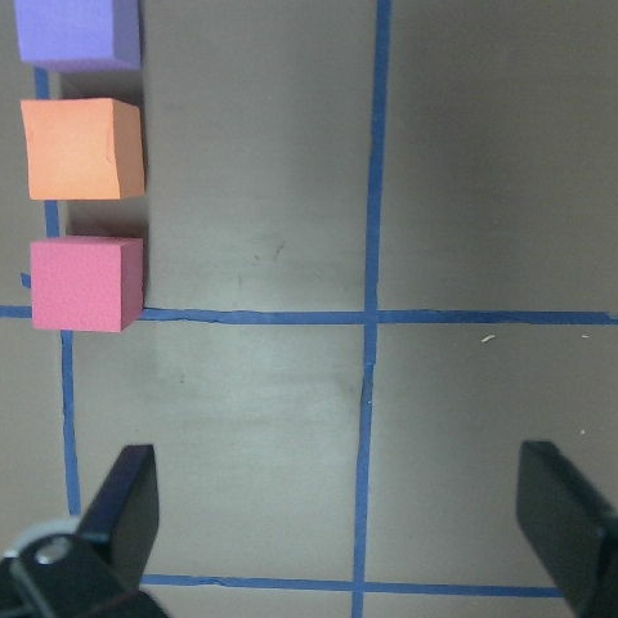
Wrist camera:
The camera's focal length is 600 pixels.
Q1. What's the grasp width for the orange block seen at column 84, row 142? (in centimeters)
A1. About 7.5 cm across.

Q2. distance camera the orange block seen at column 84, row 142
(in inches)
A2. I'd estimate 14.8 in.

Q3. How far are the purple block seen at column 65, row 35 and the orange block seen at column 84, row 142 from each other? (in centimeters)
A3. It comes to 6.2 cm.

